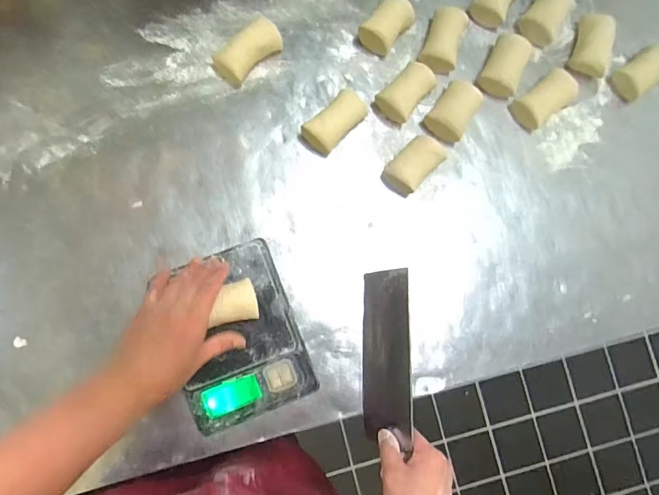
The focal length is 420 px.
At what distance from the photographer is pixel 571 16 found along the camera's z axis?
2.092 ft

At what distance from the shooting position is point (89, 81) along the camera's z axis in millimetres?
549

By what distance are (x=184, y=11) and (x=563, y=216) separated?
596 mm

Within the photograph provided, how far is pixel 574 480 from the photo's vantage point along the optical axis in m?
1.267

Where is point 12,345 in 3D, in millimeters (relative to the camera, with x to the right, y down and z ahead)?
(-391, 120, 500)

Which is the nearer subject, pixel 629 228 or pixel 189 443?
pixel 189 443

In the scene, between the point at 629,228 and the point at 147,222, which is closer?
the point at 147,222

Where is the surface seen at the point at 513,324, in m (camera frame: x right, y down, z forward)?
(0.247, 0.104, 0.581)

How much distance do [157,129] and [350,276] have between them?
1.049 feet

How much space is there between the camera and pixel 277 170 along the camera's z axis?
56.7 cm

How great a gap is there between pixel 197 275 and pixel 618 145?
59.8 cm

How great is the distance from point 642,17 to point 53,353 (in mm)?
934

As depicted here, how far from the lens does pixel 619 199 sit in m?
0.620

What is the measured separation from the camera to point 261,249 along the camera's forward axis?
20.32 inches

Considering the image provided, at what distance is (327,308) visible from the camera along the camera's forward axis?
554 millimetres

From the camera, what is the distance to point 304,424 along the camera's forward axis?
0.531 metres

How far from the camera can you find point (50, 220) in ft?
1.712

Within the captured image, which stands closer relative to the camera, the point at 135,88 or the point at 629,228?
the point at 135,88

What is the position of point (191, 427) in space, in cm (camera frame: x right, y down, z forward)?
(-17.2, 22.3, 51.1)

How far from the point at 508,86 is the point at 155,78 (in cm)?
47.8

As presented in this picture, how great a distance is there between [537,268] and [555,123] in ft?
0.686
